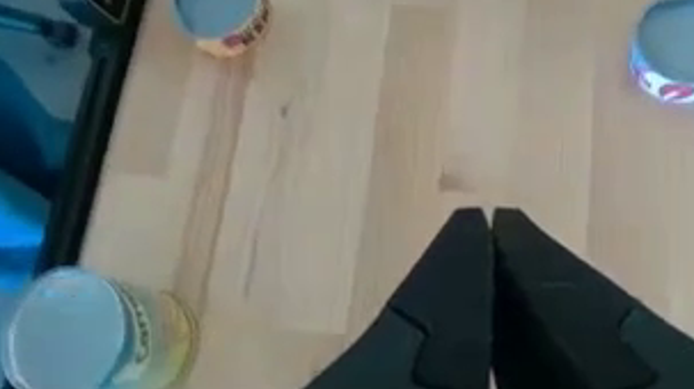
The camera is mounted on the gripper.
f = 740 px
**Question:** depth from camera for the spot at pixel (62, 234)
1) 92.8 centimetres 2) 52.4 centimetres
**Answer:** 2

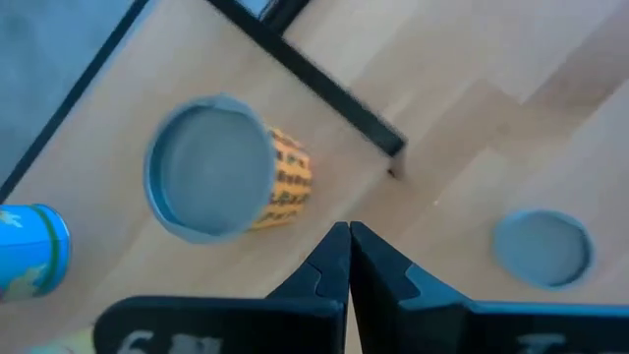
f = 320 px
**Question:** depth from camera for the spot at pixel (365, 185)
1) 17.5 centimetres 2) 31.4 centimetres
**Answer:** 1

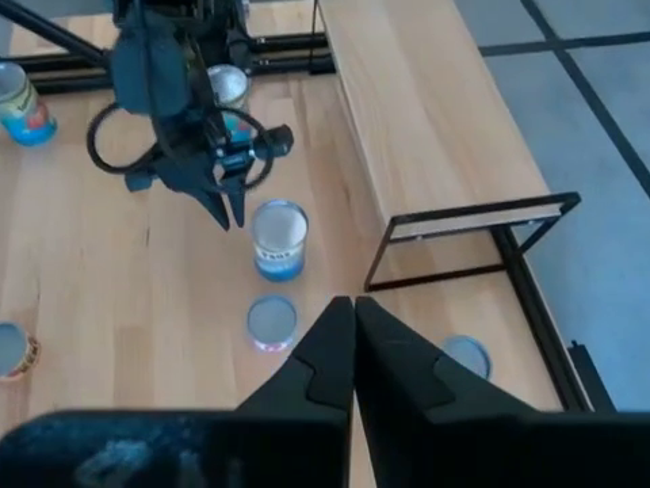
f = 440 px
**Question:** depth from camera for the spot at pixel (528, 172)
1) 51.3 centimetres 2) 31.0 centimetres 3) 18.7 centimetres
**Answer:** 1

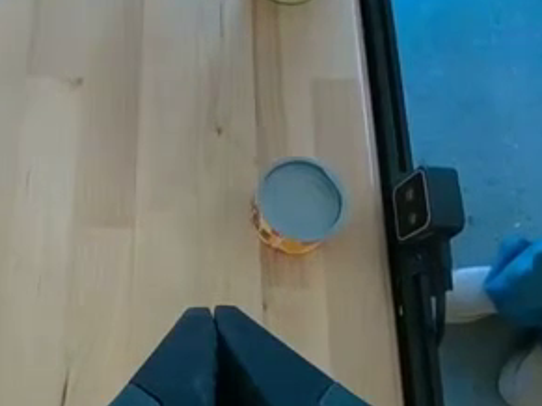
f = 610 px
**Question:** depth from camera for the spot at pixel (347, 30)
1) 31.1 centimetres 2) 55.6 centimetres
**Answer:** 2

